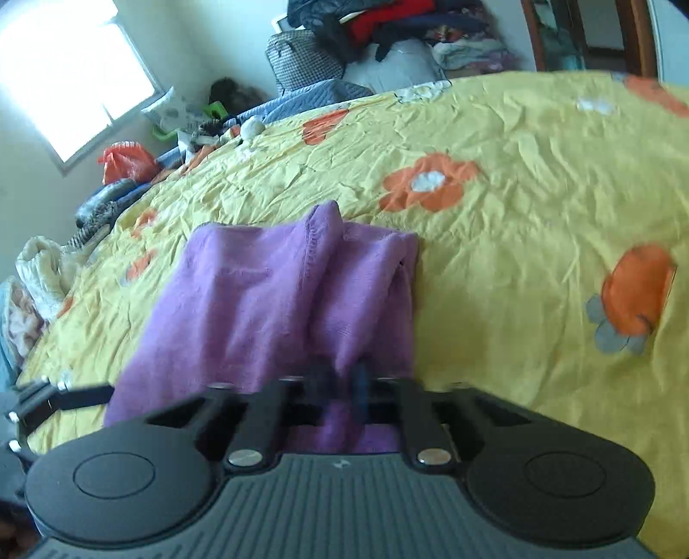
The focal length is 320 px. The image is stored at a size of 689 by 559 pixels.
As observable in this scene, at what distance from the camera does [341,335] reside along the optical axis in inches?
5.65

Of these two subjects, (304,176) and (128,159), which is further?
(128,159)

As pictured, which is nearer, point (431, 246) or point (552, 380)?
point (552, 380)

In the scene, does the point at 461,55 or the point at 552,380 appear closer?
the point at 552,380

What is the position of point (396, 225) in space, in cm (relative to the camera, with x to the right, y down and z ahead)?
(4.5, -5.2, 25.6)

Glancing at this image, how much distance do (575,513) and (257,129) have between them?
2.610ft

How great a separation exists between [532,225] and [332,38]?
1.81 meters

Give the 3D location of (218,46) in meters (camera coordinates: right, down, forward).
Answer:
(-1.112, -2.211, 2.157)

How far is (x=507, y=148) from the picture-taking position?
269 mm

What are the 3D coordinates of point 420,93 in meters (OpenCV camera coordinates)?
(0.137, -0.339, 0.470)

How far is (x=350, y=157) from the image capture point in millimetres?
385

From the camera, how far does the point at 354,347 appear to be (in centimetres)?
13.6

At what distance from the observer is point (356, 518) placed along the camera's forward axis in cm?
4.2

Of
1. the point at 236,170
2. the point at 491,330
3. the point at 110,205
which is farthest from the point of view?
the point at 110,205

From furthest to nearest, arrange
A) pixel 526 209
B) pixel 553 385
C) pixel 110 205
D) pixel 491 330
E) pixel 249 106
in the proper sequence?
pixel 249 106, pixel 110 205, pixel 526 209, pixel 491 330, pixel 553 385

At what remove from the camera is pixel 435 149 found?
317 millimetres

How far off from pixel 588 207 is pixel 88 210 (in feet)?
5.04

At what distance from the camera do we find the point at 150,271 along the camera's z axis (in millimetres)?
410

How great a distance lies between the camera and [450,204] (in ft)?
0.81

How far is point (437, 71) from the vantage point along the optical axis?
1438 mm

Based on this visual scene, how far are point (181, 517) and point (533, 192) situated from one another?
0.908 ft

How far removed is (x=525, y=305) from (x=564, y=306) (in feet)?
0.08

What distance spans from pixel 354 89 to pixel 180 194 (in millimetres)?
602
